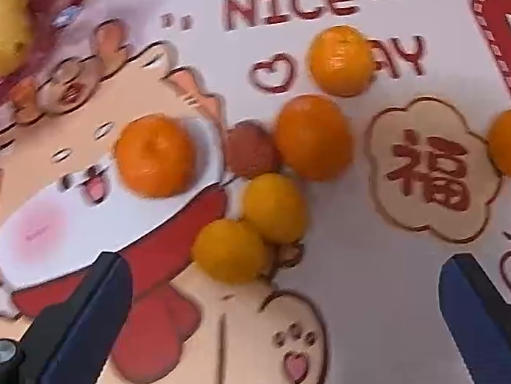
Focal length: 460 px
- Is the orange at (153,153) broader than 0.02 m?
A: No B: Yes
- B
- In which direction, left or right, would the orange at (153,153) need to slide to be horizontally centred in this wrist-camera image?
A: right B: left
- A
